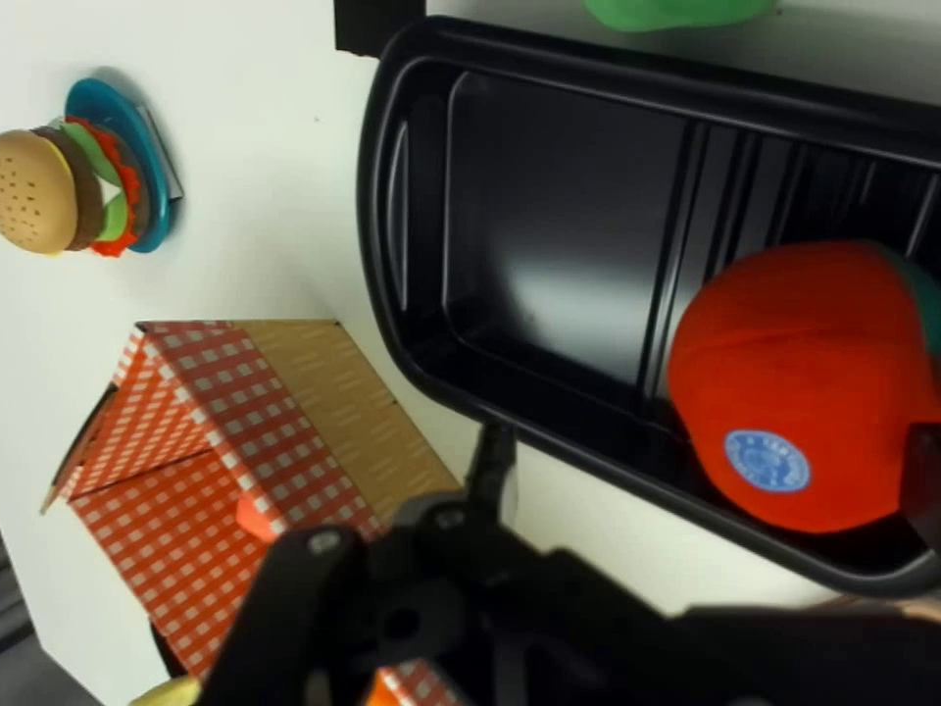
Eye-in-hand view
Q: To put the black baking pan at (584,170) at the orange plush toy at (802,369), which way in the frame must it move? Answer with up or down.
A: Down.
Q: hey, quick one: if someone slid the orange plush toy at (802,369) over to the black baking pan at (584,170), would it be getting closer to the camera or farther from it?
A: Farther.
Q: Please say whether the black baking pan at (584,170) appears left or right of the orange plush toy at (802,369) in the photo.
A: Left.
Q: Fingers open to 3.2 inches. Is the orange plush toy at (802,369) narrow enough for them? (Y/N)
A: Y.
